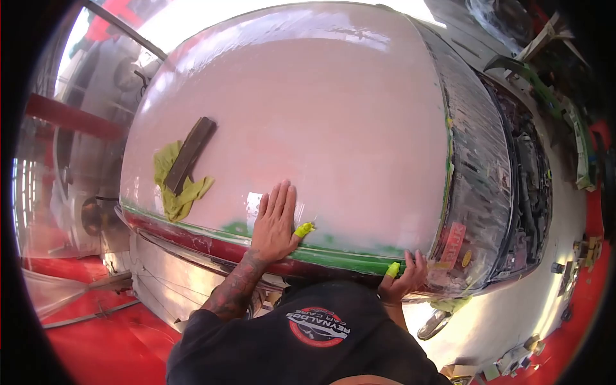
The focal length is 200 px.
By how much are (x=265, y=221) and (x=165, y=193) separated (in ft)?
1.135

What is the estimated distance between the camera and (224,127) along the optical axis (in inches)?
18.45

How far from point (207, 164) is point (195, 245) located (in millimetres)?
233

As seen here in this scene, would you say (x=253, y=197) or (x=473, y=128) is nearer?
(x=253, y=197)

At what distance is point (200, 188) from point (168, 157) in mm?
185

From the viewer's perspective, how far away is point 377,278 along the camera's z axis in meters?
0.421

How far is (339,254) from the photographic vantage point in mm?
425

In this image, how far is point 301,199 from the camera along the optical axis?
17.00 inches

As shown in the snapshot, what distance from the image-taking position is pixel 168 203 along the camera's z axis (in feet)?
1.538

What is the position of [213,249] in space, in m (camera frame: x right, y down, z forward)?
(-0.272, 0.144, 0.477)

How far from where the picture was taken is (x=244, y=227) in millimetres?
448

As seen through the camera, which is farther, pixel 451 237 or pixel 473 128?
pixel 473 128

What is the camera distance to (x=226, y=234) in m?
0.462

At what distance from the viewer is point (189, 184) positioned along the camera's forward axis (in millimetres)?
463

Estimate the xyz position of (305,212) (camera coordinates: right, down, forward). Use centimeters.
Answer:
(-1.8, 3.4, 43.1)

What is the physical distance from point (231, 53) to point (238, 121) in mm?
315

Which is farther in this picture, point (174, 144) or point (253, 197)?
point (174, 144)

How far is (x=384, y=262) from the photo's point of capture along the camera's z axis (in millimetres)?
429

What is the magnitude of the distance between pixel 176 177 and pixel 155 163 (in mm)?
167

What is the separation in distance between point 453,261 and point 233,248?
25.26 inches

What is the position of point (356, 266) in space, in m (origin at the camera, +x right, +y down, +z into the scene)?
(0.097, 0.159, 0.422)
